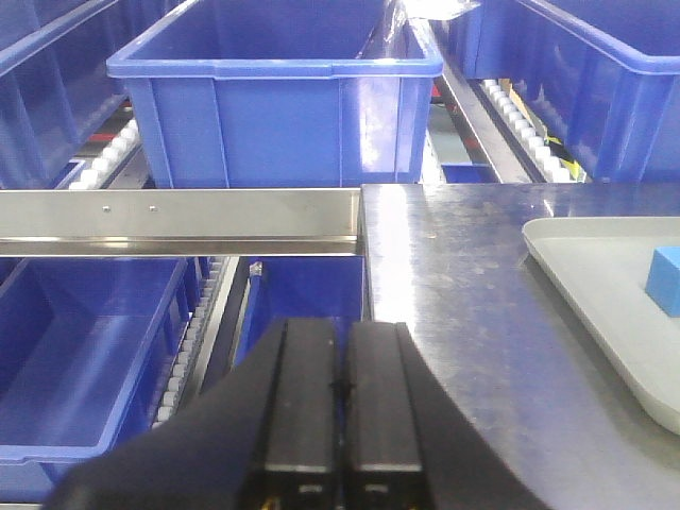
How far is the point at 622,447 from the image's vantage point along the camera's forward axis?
0.905ft

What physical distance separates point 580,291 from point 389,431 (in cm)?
35.7

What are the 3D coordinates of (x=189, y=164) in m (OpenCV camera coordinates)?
(-0.158, -0.075, 0.592)

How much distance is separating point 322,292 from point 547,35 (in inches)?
31.20

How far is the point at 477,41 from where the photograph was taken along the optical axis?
97.1cm

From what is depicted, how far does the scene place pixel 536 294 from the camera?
15.45 inches

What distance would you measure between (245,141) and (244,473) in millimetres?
536

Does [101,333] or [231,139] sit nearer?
[231,139]

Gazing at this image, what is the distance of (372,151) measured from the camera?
588 millimetres

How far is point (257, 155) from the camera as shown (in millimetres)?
586

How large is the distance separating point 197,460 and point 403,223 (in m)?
0.439

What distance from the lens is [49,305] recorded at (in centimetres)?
117.2

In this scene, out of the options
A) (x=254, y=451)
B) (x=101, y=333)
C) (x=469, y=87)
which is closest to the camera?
(x=254, y=451)

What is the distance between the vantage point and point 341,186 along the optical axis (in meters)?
0.608

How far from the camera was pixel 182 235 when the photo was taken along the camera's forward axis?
2.053 ft

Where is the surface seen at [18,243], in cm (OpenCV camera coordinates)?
(-36.7, 1.5, 62.4)

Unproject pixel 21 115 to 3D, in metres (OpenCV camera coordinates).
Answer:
(-0.349, -0.131, 0.599)

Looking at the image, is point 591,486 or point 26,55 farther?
point 26,55

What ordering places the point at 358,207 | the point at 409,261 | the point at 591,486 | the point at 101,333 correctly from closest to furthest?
1. the point at 591,486
2. the point at 409,261
3. the point at 358,207
4. the point at 101,333

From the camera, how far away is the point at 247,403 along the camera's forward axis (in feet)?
0.271

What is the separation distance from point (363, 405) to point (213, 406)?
0.024 m

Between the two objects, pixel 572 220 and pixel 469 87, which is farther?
pixel 469 87

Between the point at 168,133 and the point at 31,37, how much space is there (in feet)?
0.724
